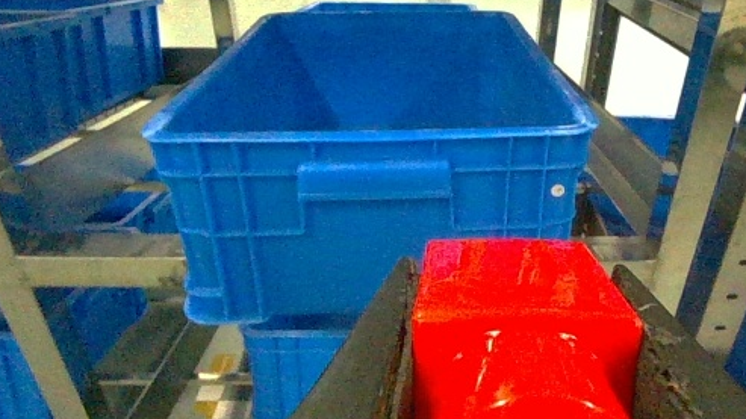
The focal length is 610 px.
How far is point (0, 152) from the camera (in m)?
0.58
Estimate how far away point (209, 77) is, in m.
0.54
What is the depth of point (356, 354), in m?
0.07
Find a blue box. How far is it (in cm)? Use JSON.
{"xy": [309, 200], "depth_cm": 43.7}
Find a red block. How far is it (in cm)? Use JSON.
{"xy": [527, 339], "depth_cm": 7.8}
